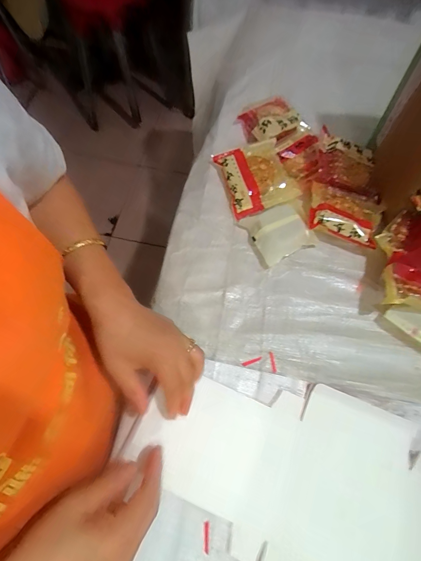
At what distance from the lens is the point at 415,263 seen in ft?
1.297

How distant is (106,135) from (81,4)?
48.4cm

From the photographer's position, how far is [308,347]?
41.0 centimetres

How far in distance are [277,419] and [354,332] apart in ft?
0.538

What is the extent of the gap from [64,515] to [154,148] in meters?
1.492

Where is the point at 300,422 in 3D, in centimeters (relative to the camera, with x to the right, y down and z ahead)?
(11.0, 17.3, 36.5)

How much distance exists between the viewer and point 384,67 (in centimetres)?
79.2

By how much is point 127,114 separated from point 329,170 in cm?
131.2

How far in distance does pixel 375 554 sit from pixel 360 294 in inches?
11.96

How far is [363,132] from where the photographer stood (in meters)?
0.637

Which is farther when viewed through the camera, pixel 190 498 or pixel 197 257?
pixel 197 257

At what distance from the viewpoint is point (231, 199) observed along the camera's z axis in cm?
51.0

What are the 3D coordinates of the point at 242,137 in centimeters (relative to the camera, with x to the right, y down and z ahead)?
(5.9, -26.7, 58.2)

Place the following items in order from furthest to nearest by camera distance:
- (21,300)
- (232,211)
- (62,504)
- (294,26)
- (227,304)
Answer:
(294,26) > (232,211) > (227,304) > (62,504) > (21,300)

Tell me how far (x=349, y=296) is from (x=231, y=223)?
215 millimetres

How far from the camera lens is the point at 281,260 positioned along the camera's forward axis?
46.6 centimetres

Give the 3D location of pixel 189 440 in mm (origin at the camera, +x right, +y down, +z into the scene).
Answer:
(-25, 191, 357)

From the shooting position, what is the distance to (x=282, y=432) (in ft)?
1.194

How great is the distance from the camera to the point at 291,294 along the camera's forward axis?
447 millimetres

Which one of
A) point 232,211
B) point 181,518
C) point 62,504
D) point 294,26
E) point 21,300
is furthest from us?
point 294,26

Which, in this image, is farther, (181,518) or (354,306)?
(354,306)

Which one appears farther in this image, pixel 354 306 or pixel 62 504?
pixel 354 306

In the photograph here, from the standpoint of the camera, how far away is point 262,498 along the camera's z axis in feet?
1.092
